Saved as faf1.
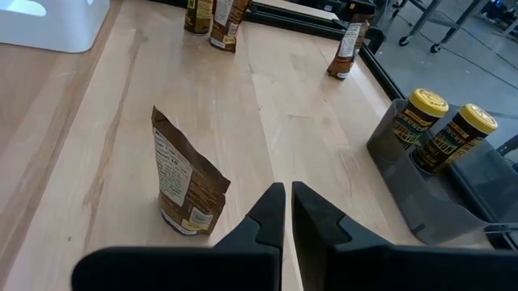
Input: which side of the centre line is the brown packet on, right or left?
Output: Right
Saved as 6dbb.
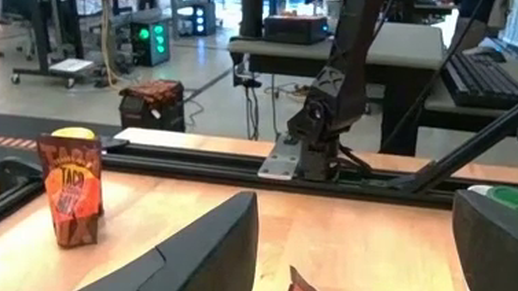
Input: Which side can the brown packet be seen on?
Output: Left
